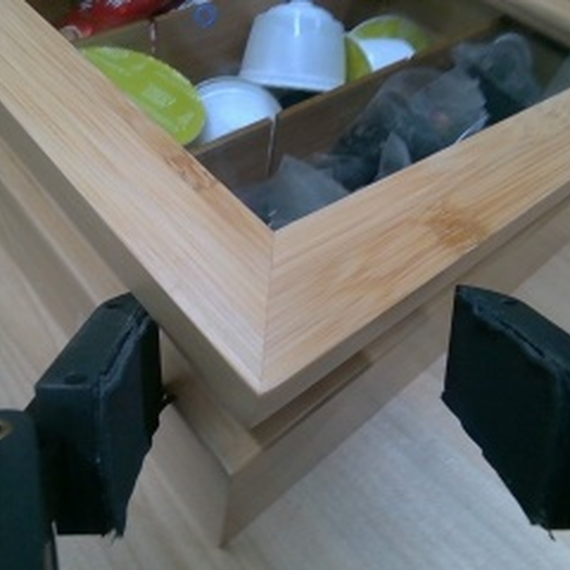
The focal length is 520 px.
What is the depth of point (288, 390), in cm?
7.6
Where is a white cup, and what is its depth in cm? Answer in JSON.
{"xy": [293, 53], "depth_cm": 20.4}
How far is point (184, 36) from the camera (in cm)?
20.4
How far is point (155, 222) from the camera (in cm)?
8.9
